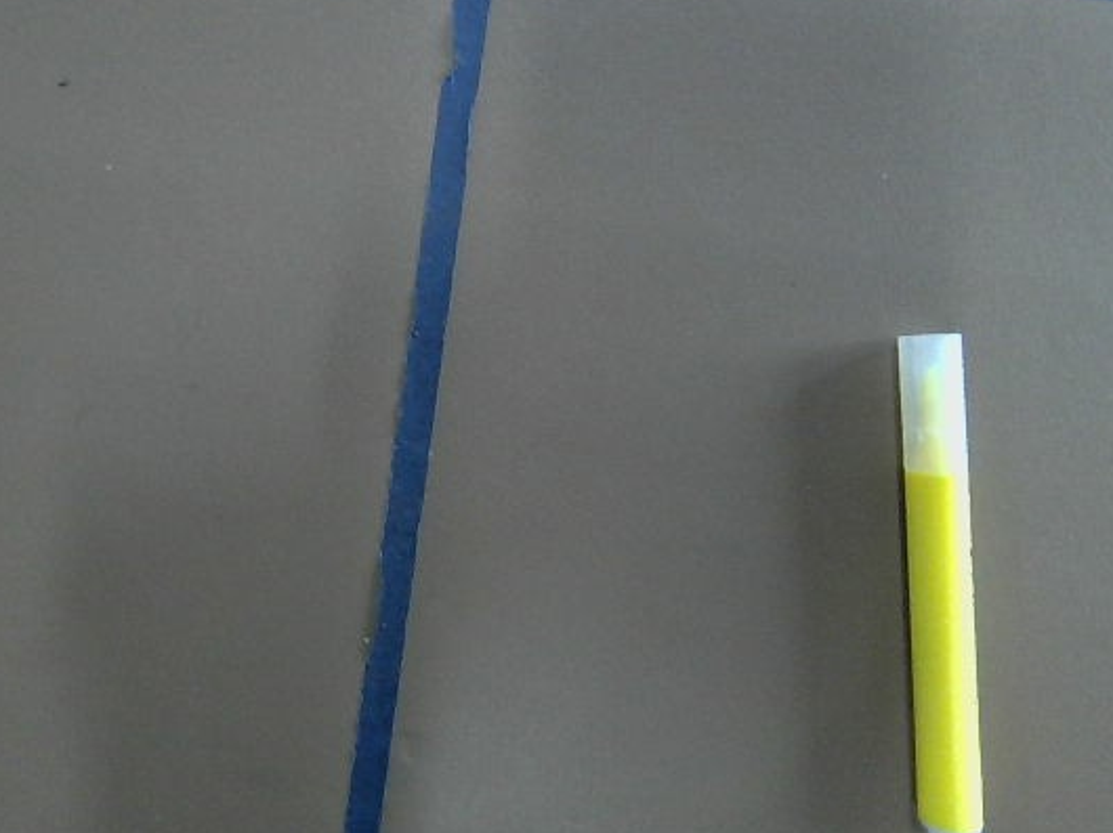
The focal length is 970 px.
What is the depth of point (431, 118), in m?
0.267
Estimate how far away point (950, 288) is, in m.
0.261
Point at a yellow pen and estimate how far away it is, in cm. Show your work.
Position in the image: (939, 594)
Edge pixels: (906, 594), (973, 591)
Span in the image = sqrt((973 - 906)^2 + (594 - 591)^2) = 67 px
True span ≈ 1.7 cm
Depth = focal length * true span / span in the image = 970 * 1.7 / 67 = 24.6 cm
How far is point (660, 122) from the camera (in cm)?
26.4
